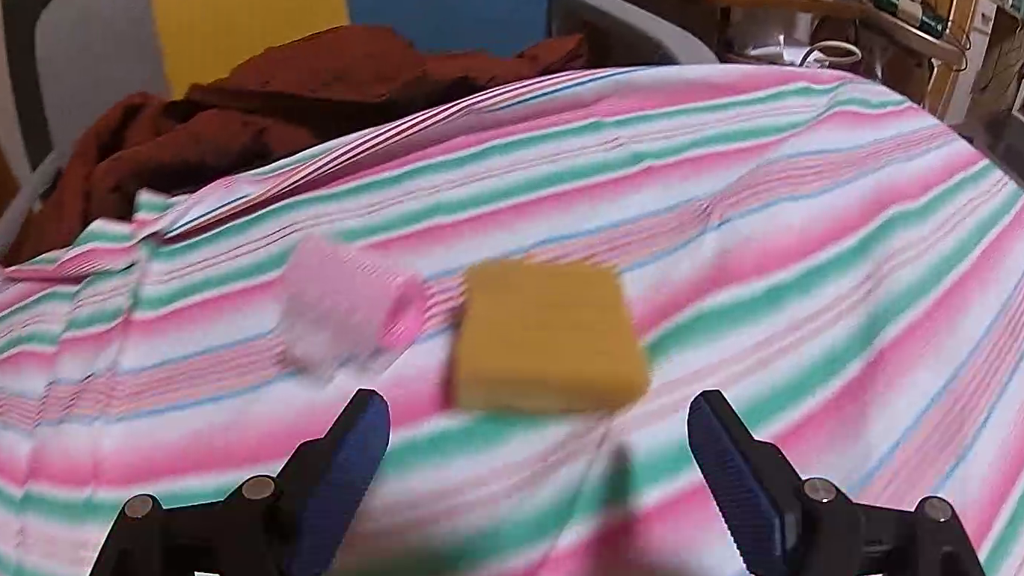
Q: In which direction, left or right, would the striped cloth @ (819,255) travel across the frame if it were taken away from the middle?
A: right B: left
A: A
Q: Sharing only one half of the picture, right or left, which half would mostly show the striped cloth @ (819,255)?
A: right B: left
A: A
